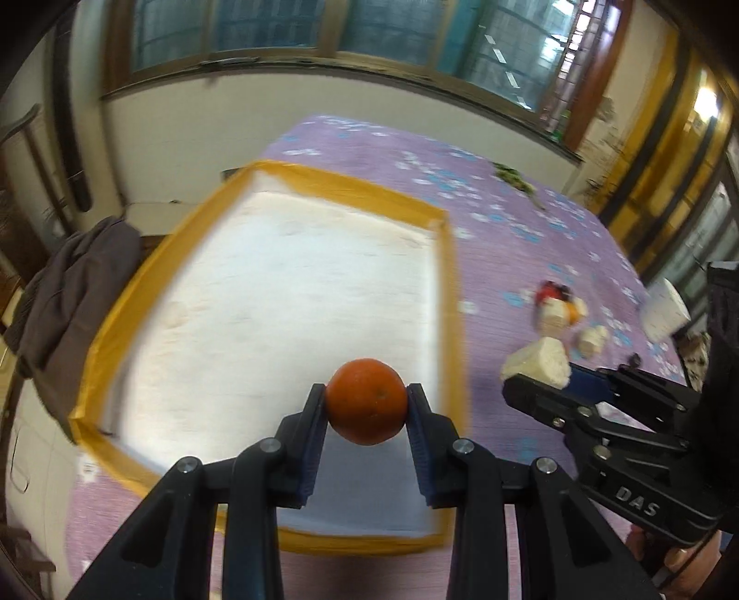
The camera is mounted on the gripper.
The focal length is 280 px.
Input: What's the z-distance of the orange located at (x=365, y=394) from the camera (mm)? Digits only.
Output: 100
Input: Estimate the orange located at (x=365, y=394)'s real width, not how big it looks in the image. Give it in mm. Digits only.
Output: 31
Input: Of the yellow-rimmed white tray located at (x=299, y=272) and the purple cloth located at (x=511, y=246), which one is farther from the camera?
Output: purple cloth
